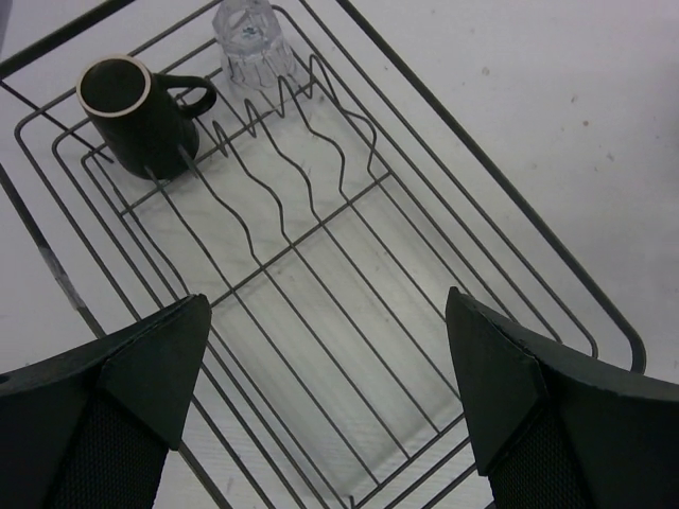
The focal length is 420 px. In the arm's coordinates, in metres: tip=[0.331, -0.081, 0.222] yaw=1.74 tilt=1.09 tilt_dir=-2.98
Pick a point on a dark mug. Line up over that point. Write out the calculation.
Dark mug: pixel (125, 100)
Where the gripper would land: (327, 346)
Gap right in the picture ≈ -0.139 m
Gap up in the picture ≈ 0.159 m
Picture right, in the arm's axes = (cos(yaw), sin(yaw)) = (cos(1.74), sin(1.74)) = (-0.168, 0.986)
Picture up, in the arm's axes = (-sin(yaw), cos(yaw)) = (-0.986, -0.168)
Move = gap right · picture right + gap up · picture up = -0.139 · (-0.168, 0.986) + 0.159 · (-0.986, -0.168) = (-0.133, -0.164) m
Target = tip + move = (0.331, -0.081) + (-0.133, -0.164) = (0.198, -0.245) m
Distance to move = √((-0.133)² + (-0.164)²) = 0.211 m
Lined up already (within 0.02 m)? 0.211 ≥ 0.02, so no
